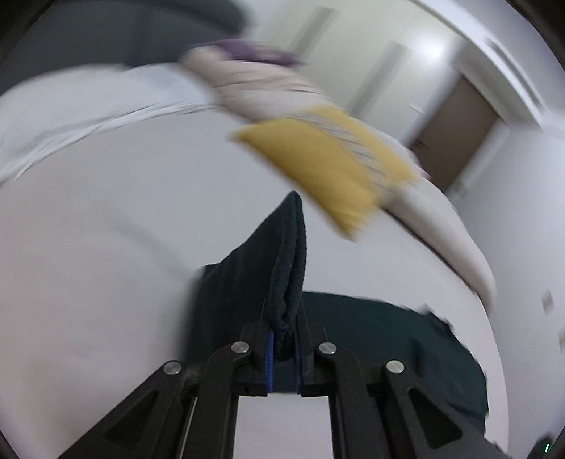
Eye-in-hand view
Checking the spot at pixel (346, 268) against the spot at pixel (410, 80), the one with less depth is the spot at pixel (346, 268).
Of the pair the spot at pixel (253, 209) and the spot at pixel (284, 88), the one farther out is the spot at pixel (284, 88).
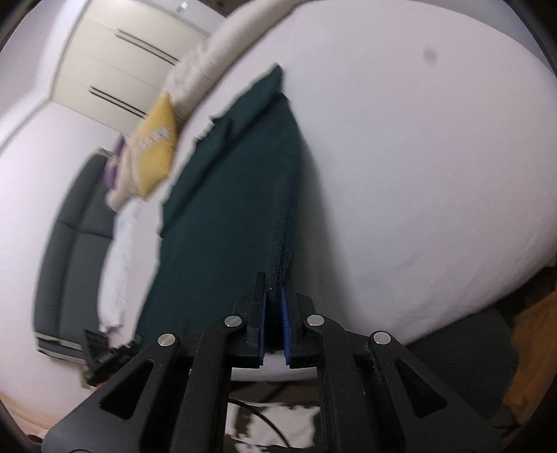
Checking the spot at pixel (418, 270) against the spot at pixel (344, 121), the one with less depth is the spot at pixel (418, 270).
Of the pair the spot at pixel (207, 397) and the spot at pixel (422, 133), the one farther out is the spot at pixel (422, 133).
